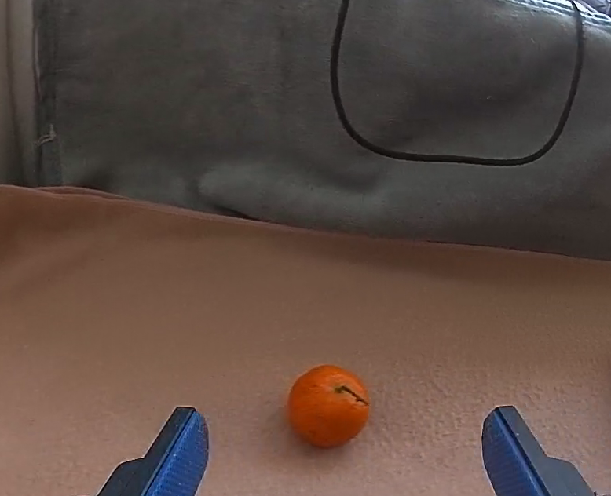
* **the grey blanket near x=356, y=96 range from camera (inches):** 11
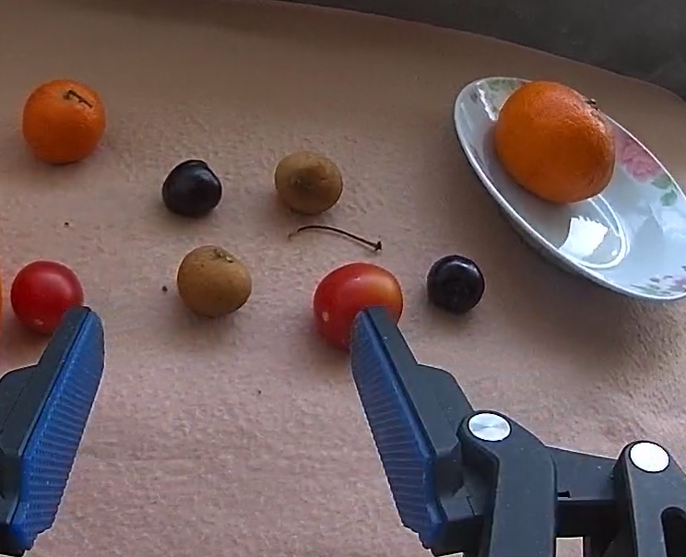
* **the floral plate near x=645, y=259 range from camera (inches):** 12
